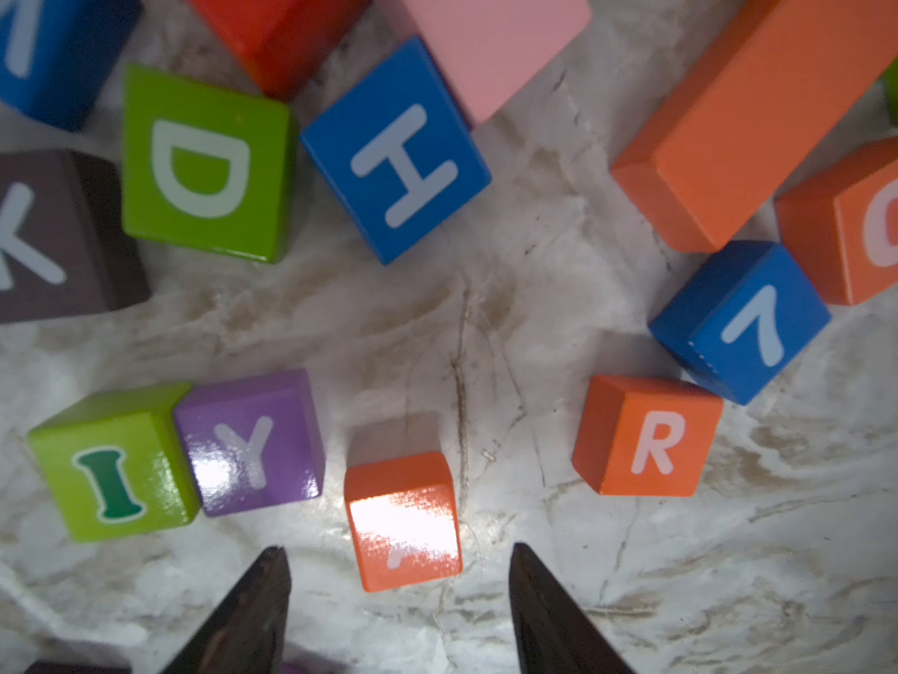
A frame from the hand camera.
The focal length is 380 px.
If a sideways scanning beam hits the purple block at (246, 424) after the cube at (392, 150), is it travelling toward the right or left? left
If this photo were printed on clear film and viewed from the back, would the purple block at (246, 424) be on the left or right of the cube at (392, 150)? right
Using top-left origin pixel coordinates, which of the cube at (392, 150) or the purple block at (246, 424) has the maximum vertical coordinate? the purple block
